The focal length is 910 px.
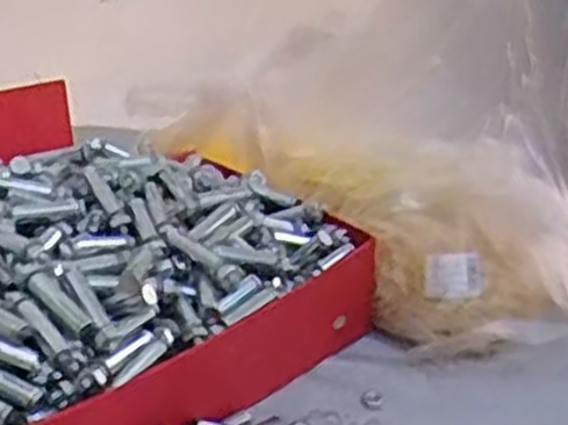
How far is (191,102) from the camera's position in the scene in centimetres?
72.5

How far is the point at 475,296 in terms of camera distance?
60.8 centimetres

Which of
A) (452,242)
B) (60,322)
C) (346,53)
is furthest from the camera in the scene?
(346,53)

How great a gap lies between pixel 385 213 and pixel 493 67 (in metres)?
0.137

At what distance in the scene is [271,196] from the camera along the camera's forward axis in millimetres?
648

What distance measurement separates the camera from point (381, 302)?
610 mm

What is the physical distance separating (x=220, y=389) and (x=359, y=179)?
20.8 centimetres

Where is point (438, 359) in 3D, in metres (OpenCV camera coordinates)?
(0.107, 0.102, 0.619)

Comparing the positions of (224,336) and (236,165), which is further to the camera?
(236,165)

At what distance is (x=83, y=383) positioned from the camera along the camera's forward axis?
0.460 m

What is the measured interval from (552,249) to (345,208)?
0.145 meters

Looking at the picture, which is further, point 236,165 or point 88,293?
point 236,165

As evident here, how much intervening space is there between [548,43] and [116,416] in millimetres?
380

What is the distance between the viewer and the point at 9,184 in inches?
22.44

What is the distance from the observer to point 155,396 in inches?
19.77

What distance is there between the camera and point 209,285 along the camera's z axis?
53.3 centimetres

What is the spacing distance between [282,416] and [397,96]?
0.260 m

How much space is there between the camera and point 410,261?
1.977 feet

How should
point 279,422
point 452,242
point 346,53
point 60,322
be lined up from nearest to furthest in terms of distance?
point 60,322 < point 279,422 < point 452,242 < point 346,53

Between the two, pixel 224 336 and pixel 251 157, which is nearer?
pixel 224 336

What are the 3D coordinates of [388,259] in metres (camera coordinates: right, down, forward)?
(0.070, 0.031, 0.603)

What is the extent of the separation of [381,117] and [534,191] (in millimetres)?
136

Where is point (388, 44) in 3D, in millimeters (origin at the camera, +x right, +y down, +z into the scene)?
(78, -126, 682)
